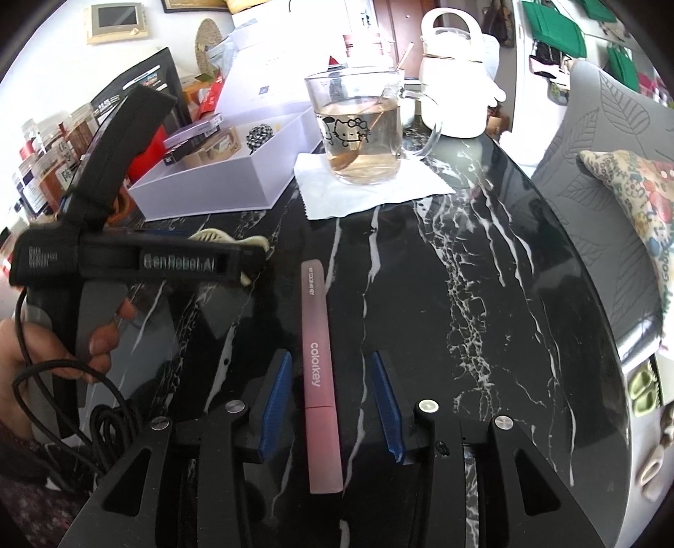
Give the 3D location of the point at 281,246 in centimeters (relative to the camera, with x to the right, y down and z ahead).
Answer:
(-3.9, -3.2, 19.9)

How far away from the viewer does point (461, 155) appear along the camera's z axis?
0.842 feet

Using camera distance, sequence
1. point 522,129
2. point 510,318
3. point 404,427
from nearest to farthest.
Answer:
point 404,427 → point 510,318 → point 522,129

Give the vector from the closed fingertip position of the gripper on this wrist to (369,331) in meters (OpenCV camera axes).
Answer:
(0.020, -0.012, 0.013)

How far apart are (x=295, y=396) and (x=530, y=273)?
0.564 ft

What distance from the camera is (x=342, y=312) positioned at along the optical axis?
6.02 inches

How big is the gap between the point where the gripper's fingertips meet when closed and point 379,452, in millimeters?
53

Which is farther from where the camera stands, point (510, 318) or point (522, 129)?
point (522, 129)

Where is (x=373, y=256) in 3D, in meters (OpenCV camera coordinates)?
(0.029, -0.021, 0.176)

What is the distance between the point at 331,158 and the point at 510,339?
0.213 m

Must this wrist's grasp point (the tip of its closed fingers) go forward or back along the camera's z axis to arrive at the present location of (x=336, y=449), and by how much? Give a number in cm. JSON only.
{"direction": "back", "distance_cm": 2.9}

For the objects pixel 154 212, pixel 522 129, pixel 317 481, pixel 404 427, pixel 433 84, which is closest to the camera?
pixel 404 427

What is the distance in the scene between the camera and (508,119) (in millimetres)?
1205

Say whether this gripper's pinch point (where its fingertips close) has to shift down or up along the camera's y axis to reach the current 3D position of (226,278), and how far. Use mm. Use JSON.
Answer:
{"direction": "up", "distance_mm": 41}

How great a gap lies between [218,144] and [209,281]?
0.332 metres

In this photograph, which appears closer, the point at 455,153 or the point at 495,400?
the point at 495,400

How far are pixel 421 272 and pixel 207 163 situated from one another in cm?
33.8

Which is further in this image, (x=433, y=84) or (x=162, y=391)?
(x=433, y=84)

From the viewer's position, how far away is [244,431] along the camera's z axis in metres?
0.069

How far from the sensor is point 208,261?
0.362 feet

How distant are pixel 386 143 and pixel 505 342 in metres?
0.179

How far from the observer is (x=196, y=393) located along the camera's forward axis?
0.440ft

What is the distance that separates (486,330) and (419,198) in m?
0.131

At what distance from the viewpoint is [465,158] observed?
25.1cm

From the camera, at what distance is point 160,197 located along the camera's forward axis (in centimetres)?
25.6

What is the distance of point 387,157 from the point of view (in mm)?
207

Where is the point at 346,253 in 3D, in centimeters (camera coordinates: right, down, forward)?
(1.1, -2.4, 18.2)
